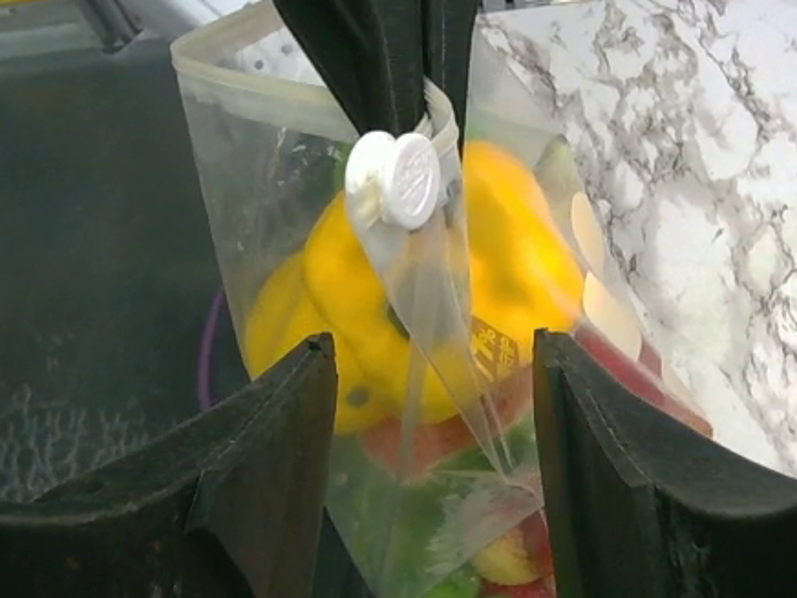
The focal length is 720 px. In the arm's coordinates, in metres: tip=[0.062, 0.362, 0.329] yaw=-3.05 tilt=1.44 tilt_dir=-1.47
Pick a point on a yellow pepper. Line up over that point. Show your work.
Yellow pepper: at (523, 269)
Where the gripper would land: (438, 349)
Gap right in the picture ≈ 0.019 m
Gap up in the picture ≈ 0.032 m
Picture right, in the arm's axes = (cos(yaw), sin(yaw)) = (cos(-3.05), sin(-3.05)) = (-0.996, -0.091)
Picture up, in the arm's axes = (-sin(yaw), cos(yaw)) = (0.091, -0.996)
Move = gap right · picture right + gap up · picture up = 0.019 · (-0.996, -0.091) + 0.032 · (0.091, -0.996) = (-0.016, -0.034) m
New position = tip + move = (0.062, 0.362) + (-0.016, -0.034) = (0.046, 0.328) m
Length of the move = √((-0.016)² + (-0.034)²) = 0.038 m
Lined up before moving (within 0.02 m)? 0.038 ≥ 0.02, so no
